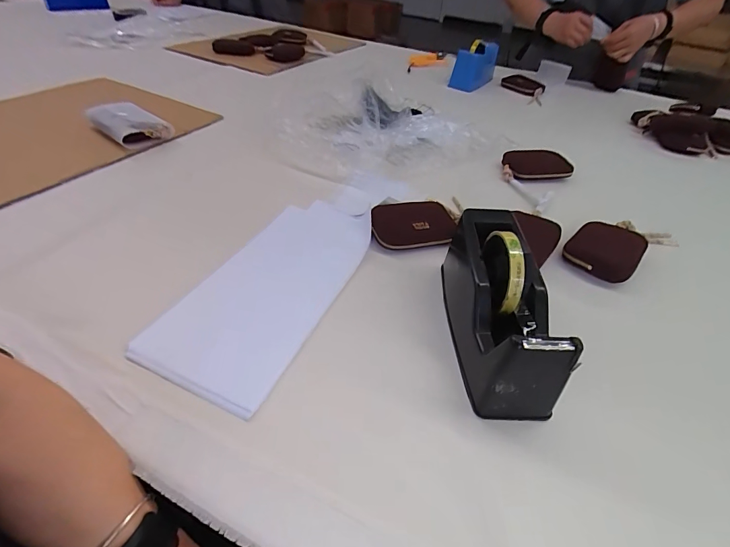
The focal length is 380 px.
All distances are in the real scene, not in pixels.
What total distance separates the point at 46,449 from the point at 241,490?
0.13 meters

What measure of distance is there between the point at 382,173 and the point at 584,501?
49.2 centimetres

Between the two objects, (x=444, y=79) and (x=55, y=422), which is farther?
(x=444, y=79)

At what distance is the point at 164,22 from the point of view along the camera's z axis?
1144 mm

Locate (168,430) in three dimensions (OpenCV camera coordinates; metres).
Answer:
(-0.162, 0.130, 0.311)

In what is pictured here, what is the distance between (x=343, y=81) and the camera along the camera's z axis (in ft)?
2.50

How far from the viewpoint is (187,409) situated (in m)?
0.33

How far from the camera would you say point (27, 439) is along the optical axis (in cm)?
24.5

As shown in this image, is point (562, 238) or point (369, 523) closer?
point (369, 523)

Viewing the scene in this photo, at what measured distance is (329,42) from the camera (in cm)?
140.1

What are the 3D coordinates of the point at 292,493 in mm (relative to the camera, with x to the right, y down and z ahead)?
(-54, 163, 279)

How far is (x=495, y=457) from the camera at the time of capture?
12.27 inches

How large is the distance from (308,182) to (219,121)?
0.27 metres

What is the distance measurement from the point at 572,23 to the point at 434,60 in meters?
0.39

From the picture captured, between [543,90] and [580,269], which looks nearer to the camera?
[580,269]

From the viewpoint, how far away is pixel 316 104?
835 millimetres

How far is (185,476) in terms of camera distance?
0.28m

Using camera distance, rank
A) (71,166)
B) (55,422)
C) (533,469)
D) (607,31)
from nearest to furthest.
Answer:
(55,422) → (533,469) → (71,166) → (607,31)

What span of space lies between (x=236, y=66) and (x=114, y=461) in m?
0.98

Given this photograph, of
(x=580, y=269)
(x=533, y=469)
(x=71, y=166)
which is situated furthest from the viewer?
(x=71, y=166)

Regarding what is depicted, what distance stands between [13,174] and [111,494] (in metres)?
0.62

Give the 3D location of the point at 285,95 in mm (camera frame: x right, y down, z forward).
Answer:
(-188, -421, 894)

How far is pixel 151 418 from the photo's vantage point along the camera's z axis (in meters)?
0.32
